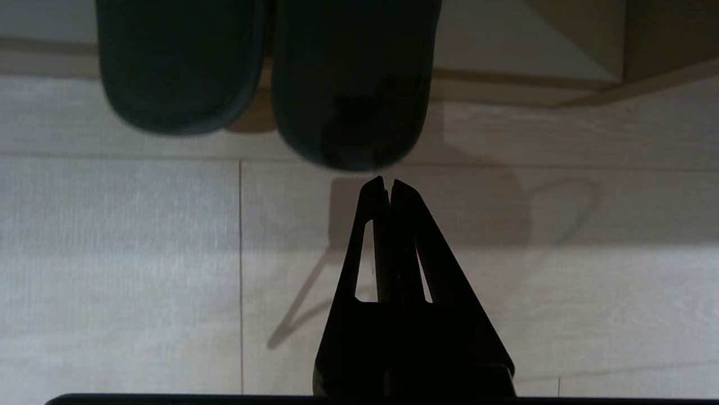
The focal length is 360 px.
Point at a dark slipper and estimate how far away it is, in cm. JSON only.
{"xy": [181, 45], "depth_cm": 16.0}
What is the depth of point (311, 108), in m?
0.16
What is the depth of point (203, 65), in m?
0.16
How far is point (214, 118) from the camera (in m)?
0.17
